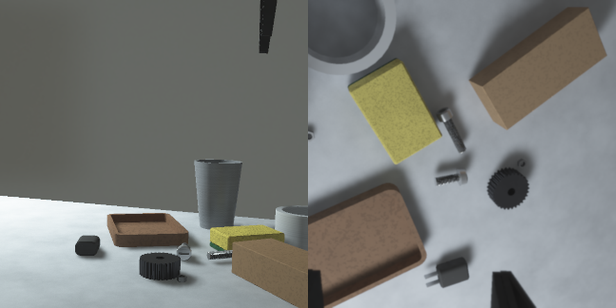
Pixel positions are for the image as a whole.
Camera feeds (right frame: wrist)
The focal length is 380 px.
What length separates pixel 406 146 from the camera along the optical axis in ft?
1.22

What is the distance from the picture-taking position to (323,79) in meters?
0.35

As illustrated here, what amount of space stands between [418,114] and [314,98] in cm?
9.9

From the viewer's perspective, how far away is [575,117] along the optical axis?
458mm

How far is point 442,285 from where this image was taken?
0.46 m

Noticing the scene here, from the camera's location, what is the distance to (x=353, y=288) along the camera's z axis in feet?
1.39

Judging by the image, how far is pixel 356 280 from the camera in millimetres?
430

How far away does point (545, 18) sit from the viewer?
40.2 centimetres

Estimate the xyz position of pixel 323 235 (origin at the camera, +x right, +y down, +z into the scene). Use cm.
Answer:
(-14.8, 8.7, 39.8)

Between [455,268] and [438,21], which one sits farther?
[455,268]

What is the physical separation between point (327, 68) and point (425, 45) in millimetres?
105

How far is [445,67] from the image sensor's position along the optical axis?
38.3cm

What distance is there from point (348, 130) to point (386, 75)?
7.2 cm

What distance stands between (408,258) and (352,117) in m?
0.18

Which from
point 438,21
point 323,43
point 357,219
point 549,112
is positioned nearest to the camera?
point 323,43

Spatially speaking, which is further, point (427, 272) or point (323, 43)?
point (427, 272)

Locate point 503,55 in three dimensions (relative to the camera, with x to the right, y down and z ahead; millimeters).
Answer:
(43, -102, 396)
